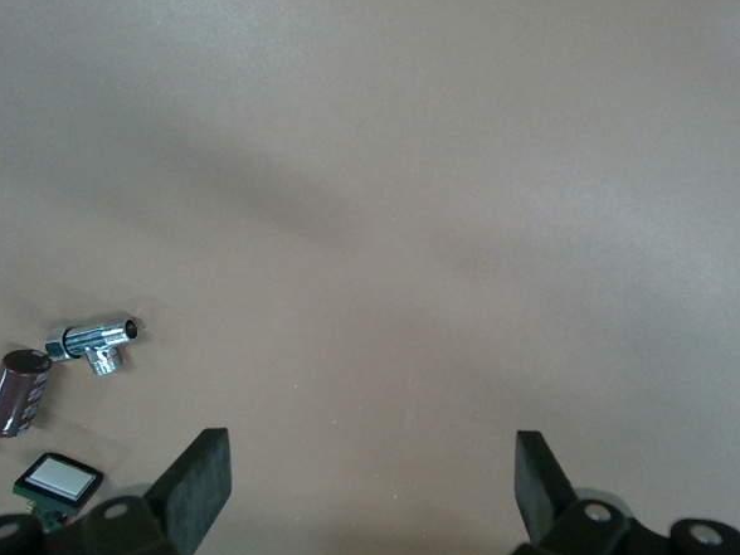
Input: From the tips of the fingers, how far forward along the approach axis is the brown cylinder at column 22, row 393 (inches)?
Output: Approx. 7 in.
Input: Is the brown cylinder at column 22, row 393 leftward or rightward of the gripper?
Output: Left for the brown cylinder at column 22, row 393.
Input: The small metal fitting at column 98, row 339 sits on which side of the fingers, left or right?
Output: Easy: left.
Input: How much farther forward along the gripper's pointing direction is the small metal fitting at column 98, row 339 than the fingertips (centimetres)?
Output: 18 cm ahead.
